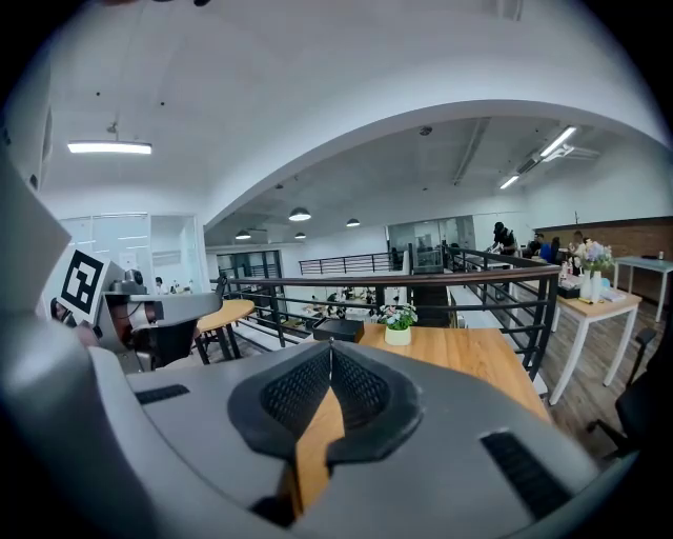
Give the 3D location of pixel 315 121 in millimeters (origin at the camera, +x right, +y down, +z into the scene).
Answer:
(-166, -1346, 1199)

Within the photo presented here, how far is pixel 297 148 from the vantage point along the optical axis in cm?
133.0

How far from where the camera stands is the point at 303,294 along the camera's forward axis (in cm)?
654.8

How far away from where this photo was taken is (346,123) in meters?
1.055

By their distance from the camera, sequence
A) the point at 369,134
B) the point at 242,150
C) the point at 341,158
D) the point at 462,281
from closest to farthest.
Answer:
1. the point at 462,281
2. the point at 369,134
3. the point at 242,150
4. the point at 341,158

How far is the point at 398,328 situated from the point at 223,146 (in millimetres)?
3706

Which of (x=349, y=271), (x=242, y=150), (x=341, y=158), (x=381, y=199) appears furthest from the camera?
(x=349, y=271)

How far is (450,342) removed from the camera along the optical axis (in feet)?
1.958

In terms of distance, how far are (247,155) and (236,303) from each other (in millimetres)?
2000

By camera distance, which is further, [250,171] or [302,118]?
[250,171]

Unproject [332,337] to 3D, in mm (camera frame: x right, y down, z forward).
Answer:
(-4, 367, 758)

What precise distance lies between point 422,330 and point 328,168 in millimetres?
4432

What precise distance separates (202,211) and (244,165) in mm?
1757

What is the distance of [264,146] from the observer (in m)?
1.595

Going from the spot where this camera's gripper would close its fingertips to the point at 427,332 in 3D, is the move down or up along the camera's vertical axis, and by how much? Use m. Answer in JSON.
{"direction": "down", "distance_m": 0.305}

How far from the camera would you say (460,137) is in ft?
8.174

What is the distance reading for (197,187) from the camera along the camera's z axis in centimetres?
255.3

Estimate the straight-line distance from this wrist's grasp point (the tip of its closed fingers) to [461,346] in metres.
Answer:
0.780

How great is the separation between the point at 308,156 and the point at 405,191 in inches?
217.08

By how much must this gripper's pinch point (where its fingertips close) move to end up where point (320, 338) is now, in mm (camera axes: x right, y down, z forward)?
(-65, 344, 699)

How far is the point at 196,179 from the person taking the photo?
250.9cm

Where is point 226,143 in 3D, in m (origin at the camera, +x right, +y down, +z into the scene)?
(-1.910, -2.154, 2.111)

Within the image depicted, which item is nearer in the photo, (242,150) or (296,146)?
(296,146)

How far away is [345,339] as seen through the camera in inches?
28.68

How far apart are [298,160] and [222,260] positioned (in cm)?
625.5

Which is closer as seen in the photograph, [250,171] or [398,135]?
[250,171]

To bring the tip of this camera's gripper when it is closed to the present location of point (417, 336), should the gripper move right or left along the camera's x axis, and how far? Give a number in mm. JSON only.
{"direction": "right", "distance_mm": 435}
